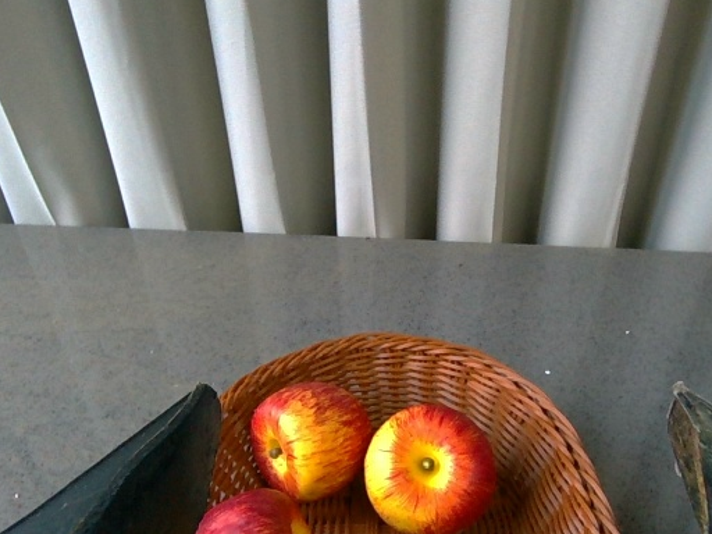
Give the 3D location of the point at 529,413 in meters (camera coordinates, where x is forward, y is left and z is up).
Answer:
(0.333, -0.107, -0.090)

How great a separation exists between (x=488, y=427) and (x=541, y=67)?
414 mm

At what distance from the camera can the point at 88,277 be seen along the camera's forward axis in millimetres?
644

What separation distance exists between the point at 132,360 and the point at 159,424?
0.457 meters

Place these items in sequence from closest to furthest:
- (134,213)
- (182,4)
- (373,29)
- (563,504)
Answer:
(563,504) → (373,29) → (182,4) → (134,213)

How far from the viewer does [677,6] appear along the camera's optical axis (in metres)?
0.533

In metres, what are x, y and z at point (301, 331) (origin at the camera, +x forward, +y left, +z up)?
(0.532, 0.052, -0.062)

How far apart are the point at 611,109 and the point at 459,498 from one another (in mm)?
455

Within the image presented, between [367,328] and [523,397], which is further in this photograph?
[367,328]

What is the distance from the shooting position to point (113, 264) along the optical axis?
667mm

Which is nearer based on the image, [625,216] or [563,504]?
[563,504]

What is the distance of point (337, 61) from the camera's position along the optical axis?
586 mm

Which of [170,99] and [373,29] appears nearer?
[373,29]

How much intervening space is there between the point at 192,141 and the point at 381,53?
27.0 centimetres

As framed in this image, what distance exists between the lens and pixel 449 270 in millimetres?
621

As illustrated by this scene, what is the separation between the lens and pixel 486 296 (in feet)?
1.882

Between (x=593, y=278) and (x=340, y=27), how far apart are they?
377 millimetres

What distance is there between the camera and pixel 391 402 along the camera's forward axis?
40.1 cm

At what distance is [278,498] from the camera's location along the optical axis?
0.271 meters

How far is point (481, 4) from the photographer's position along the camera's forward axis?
53.7 cm

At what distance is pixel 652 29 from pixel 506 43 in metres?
0.138

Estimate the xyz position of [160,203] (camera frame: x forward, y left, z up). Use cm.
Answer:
(72.2, 24.7, 8.0)

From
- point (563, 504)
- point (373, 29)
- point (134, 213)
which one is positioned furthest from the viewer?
point (134, 213)
